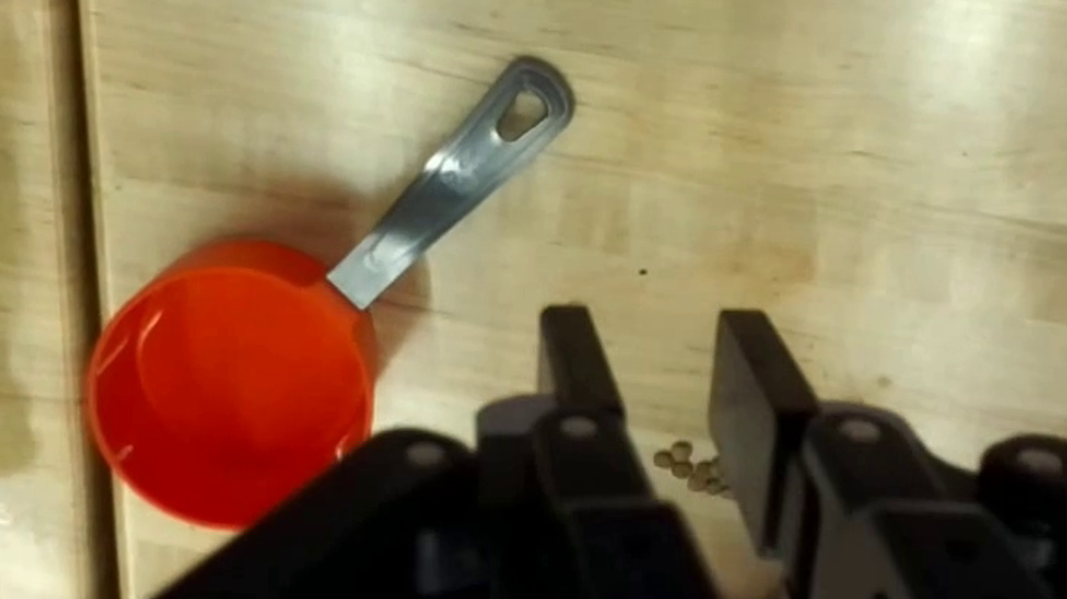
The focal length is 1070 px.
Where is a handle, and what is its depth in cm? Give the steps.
Location: (475, 158)
Opposite edges: (347, 297), (559, 73)
Apparent size = sqrt((559 - 347)^2 + (297 - 73)^2) = 308 px
True size: about 7.6 cm
Depth = focal length * true size / apparent size = 1070 * 7.6 / 308 = 26.4 cm
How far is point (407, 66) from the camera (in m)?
0.27
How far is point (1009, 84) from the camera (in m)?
0.25
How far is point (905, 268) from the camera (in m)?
0.27
